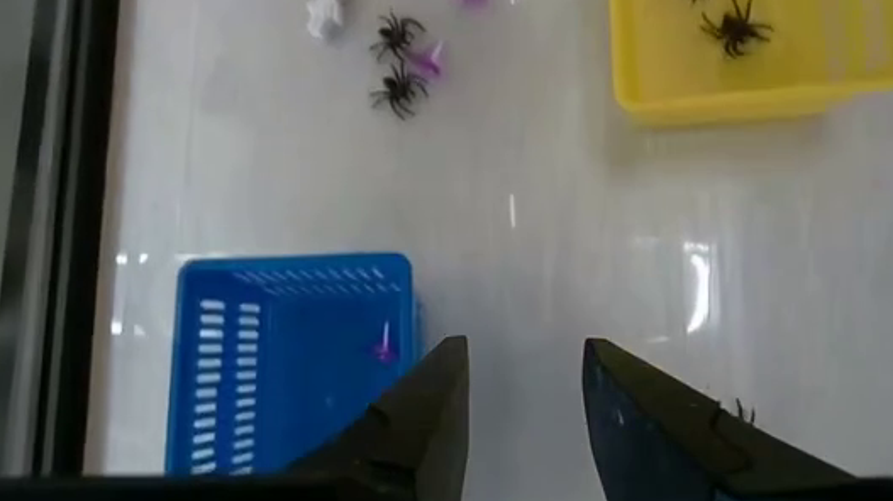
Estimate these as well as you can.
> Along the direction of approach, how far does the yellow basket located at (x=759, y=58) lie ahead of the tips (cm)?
19.1 cm
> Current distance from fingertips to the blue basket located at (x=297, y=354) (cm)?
21.7 cm
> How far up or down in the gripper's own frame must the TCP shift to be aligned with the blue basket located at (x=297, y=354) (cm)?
9.0 cm down
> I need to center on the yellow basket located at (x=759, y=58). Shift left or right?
right
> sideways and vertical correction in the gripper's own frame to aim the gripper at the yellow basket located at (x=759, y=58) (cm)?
12.8 cm to the right and 6.0 cm up
